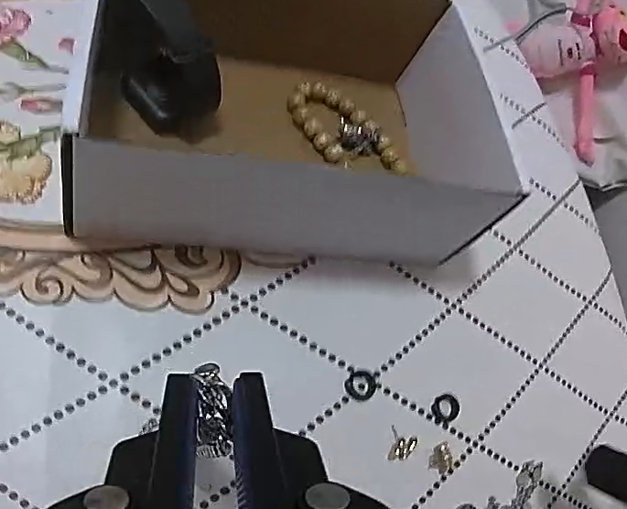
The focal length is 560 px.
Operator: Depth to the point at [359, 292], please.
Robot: 9.9 inches
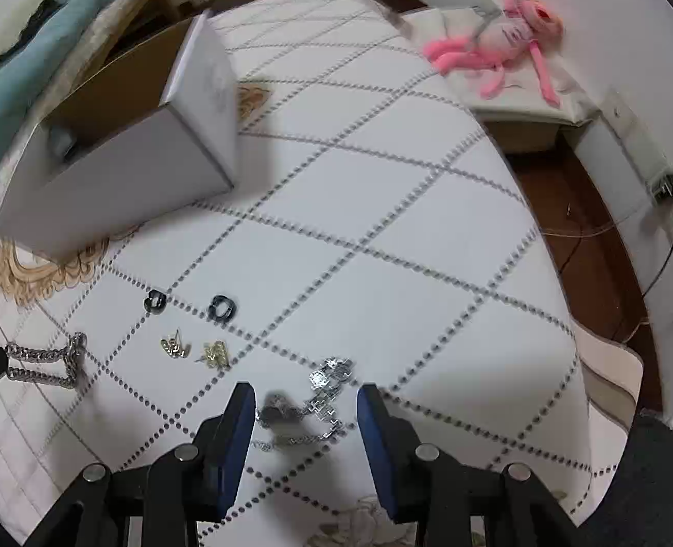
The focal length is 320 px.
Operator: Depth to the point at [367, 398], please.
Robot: 4.1 inches
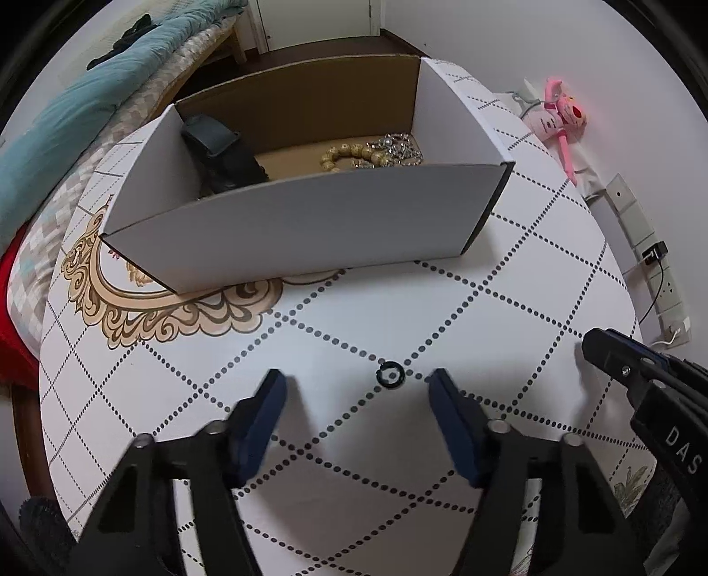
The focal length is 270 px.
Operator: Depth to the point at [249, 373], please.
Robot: 4.9 inches
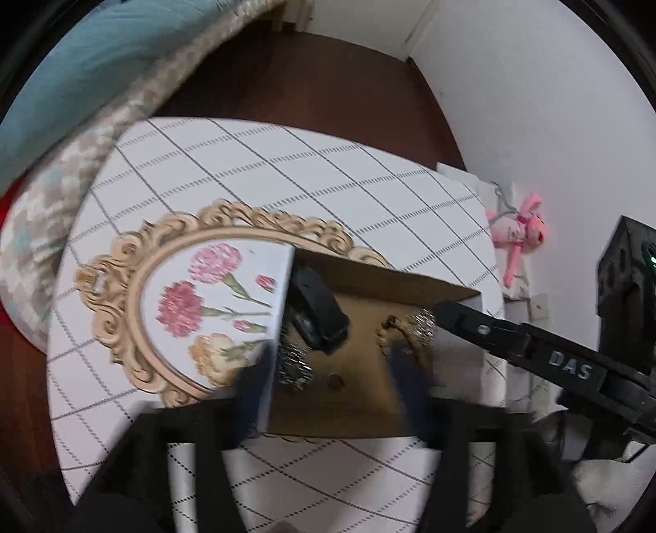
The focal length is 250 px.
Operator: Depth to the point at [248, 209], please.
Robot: 9.1 inches
